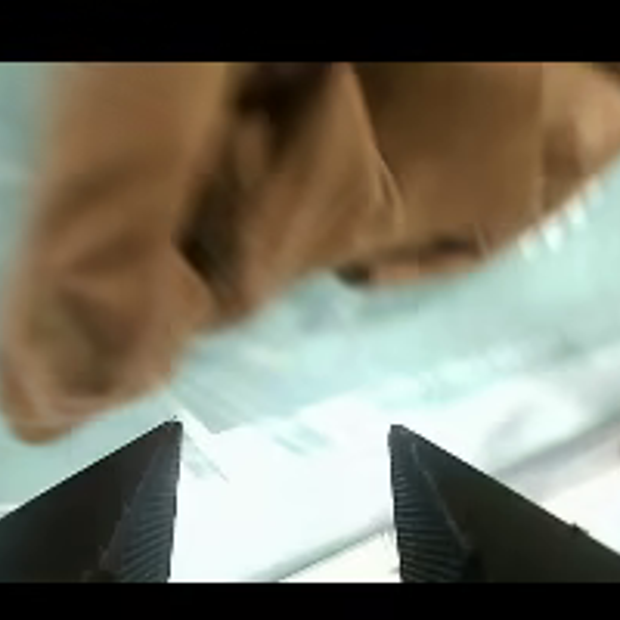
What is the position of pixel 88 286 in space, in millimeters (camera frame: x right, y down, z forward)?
(-71, -7, 237)

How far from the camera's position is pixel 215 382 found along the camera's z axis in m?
0.277

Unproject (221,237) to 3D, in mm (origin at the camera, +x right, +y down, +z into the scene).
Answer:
(-30, -25, 258)

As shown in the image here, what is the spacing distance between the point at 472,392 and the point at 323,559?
4.32 inches

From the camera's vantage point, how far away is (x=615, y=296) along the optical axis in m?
0.431

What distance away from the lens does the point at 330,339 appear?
306mm

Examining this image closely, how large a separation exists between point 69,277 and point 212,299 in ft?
0.169

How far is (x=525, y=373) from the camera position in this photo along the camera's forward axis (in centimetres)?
39.4

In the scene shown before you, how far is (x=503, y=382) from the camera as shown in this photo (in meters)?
0.384

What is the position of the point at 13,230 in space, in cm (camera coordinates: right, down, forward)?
(-9.0, -2.4, 22.4)

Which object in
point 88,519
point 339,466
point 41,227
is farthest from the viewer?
point 339,466

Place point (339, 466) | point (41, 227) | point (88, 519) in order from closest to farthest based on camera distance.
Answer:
point (88, 519), point (41, 227), point (339, 466)

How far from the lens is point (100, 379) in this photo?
0.814 feet

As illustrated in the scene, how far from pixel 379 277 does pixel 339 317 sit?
24mm

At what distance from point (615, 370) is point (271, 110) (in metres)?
0.298

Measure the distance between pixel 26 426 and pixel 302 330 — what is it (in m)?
0.110

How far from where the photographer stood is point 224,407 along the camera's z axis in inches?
11.11

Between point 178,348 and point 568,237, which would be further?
point 568,237

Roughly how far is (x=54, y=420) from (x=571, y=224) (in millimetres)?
279

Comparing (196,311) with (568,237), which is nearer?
(196,311)

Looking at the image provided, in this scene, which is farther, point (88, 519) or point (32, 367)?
point (32, 367)

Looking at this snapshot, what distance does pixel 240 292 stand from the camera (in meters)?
0.264

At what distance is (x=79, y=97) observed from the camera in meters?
0.224
